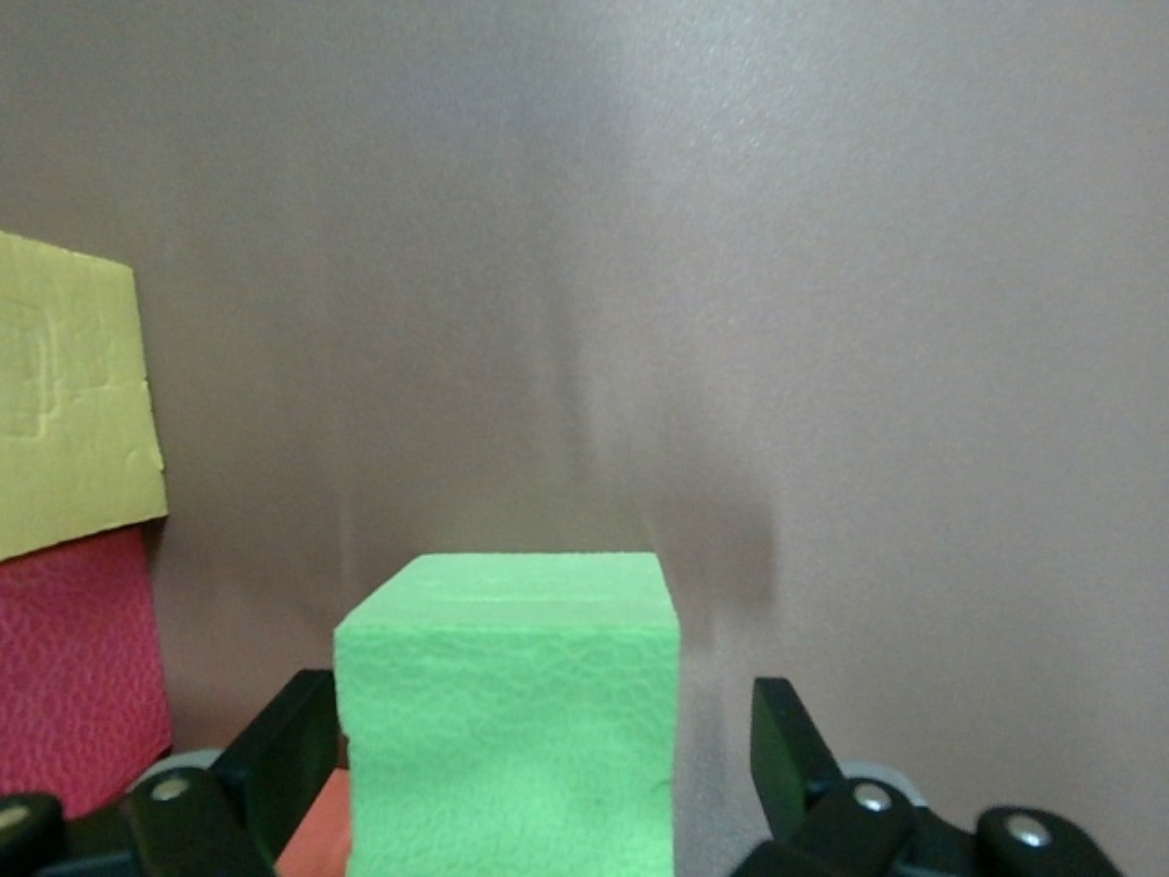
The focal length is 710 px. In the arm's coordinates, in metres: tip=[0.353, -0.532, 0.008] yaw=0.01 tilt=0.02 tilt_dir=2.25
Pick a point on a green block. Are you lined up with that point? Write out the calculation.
Green block: at (510, 711)
Spot straight below the gripper: (545, 714)
Error right in the picture ≈ -0.002 m
Error up in the picture ≈ 0.023 m
Picture right, in the arm's axes = (cos(yaw), sin(yaw)) = (cos(0.01), sin(0.01)) = (1.000, 0.010)
Picture up, in the arm's axes = (-sin(yaw), cos(yaw)) = (-0.010, 1.000)
Move = error right * picture right + error up * picture up = -0.002 * (1.000, 0.010) + 0.023 * (-0.010, 1.000) = (-0.002, 0.023) m
Goal = tip + move = (0.353, -0.532) + (-0.002, 0.023) = (0.351, -0.509) m
Distance to move = sqrt((-0.002)^2 + 0.023^2) = 0.023 m
Lined up (within 0.02 m)? 0.023 >= 0.02, so no
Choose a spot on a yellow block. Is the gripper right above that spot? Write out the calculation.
Yellow block: at (66, 412)
Spot straight below the gripper: (545, 714)
Error right in the picture ≈ -0.098 m
Error up in the picture ≈ 0.073 m
Picture right, in the arm's axes = (cos(yaw), sin(yaw)) = (cos(0.01), sin(0.01)) = (1.000, 0.010)
Picture up, in the arm's axes = (-sin(yaw), cos(yaw)) = (-0.010, 1.000)
Move = error right * picture right + error up * picture up = -0.098 * (1.000, 0.010) + 0.073 * (-0.010, 1.000) = (-0.099, 0.072) m
Goal = tip + move = (0.353, -0.532) + (-0.099, 0.072) = (0.254, -0.460) m
Distance to move = sqrt((-0.099)^2 + 0.072^2) = 0.122 m
Lined up (within 0.02 m)? 0.122 >= 0.02, so no
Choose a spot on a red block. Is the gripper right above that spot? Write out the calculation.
Red block: at (73, 665)
Spot straight below the gripper: (545, 714)
Error right in the picture ≈ -0.102 m
Error up in the picture ≈ 0.018 m
Picture right, in the arm's axes = (cos(yaw), sin(yaw)) = (cos(0.01), sin(0.01)) = (1.000, 0.010)
Picture up, in the arm's axes = (-sin(yaw), cos(yaw)) = (-0.010, 1.000)
Move = error right * picture right + error up * picture up = -0.102 * (1.000, 0.010) + 0.018 * (-0.010, 1.000) = (-0.102, 0.017) m
Goal = tip + move = (0.353, -0.532) + (-0.102, 0.017) = (0.251, -0.515) m
Distance to move = sqrt((-0.102)^2 + 0.017^2) = 0.103 m
Lined up (within 0.02 m)? 0.103 >= 0.02, so no
